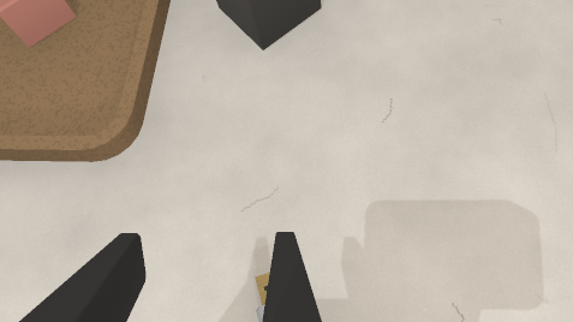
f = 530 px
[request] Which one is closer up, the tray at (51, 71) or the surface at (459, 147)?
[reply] surface at (459, 147)
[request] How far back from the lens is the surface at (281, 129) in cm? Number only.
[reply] 24.7
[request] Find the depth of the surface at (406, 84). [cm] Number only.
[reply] 24.8
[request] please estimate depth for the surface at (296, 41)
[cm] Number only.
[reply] 26.7
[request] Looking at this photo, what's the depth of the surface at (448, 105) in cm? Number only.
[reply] 24.0
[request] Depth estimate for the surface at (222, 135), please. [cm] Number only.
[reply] 25.0
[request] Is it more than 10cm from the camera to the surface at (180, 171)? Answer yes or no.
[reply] yes
